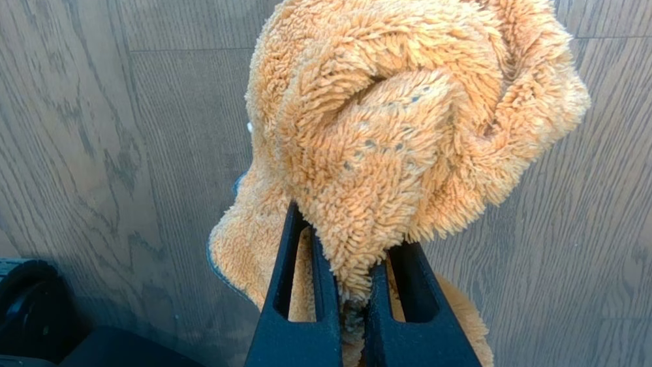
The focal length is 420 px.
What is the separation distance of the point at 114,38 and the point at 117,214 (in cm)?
18.3

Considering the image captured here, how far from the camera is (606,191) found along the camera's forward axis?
445 mm

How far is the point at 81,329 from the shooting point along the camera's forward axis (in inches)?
19.99

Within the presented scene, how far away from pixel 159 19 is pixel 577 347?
1.957 feet

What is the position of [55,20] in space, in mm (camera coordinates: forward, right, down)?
(372, -246, -148)

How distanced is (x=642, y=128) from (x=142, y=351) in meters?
0.583

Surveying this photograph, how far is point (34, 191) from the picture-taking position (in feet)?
1.425

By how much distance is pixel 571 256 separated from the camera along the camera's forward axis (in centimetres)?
47.3

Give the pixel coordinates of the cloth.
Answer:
(404, 120)

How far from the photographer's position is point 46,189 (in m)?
0.433

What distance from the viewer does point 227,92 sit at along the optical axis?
1.312ft

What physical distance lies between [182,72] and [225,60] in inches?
1.70

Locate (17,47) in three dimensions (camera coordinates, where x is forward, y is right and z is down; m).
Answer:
(0.380, -0.288, -0.127)

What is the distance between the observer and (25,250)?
462 mm

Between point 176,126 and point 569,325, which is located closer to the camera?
point 176,126

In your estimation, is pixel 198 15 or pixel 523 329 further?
pixel 523 329

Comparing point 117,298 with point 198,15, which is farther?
point 117,298

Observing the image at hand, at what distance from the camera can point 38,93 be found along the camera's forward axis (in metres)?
0.395
